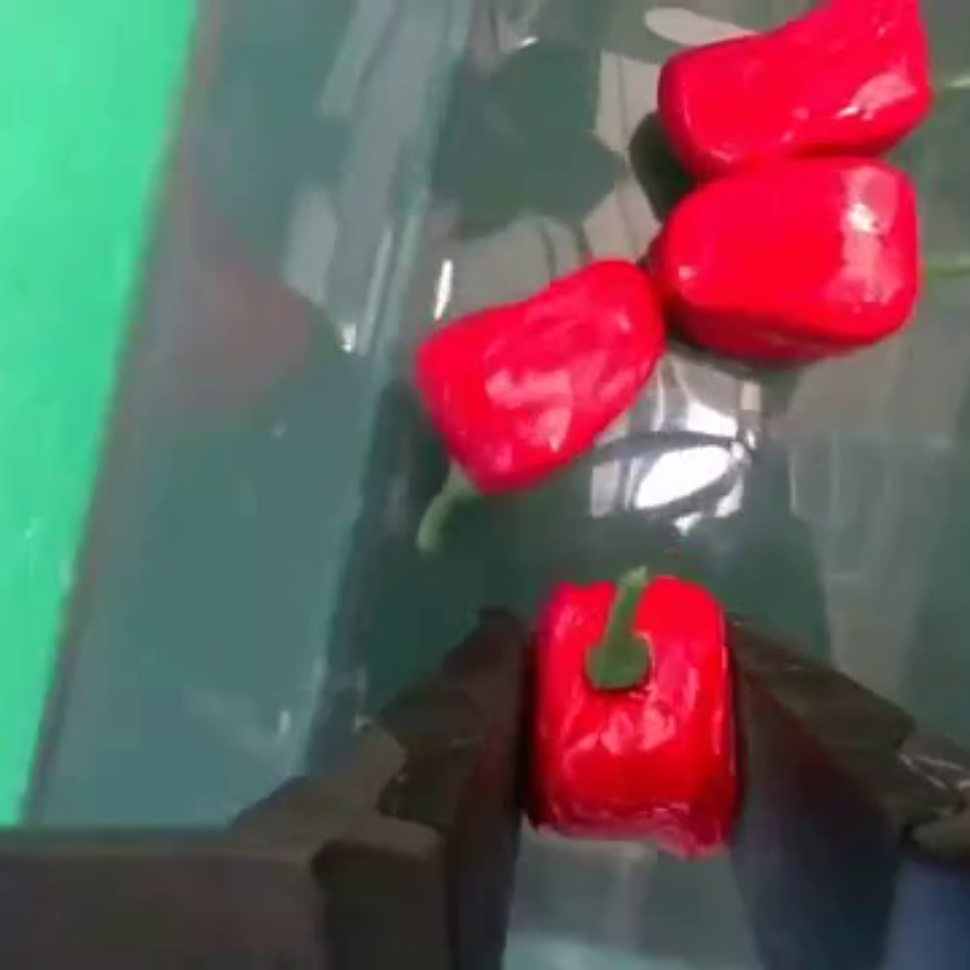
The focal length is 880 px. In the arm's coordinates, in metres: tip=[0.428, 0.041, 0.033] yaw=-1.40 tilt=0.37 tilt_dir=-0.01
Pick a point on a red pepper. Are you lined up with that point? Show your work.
Red pepper: at (629, 707)
Going straight down, the gripper lands at: (616, 645)
Offset right in the image ≈ -0.002 m
Offset up in the image ≈ -0.004 m
Image right, in the arm's axes = (cos(yaw), sin(yaw)) = (cos(-1.40), sin(-1.40)) = (0.170, -0.985)
Image up, in the arm's axes = (-sin(yaw), cos(yaw)) = (0.985, 0.170)
Move = offset right × image right + offset up × image up = -0.002 × (0.170, -0.985) + (-0.004) × (0.985, 0.170) = (-0.004, 0.001) m
Goal = tip + move = (0.428, 0.041) + (-0.004, 0.001) = (0.424, 0.042) m
Distance to move = √((-0.004)² + 0.001²) = 0.004 m
Lined up (within 0.02 m)? 0.004 < 0.02, so yes
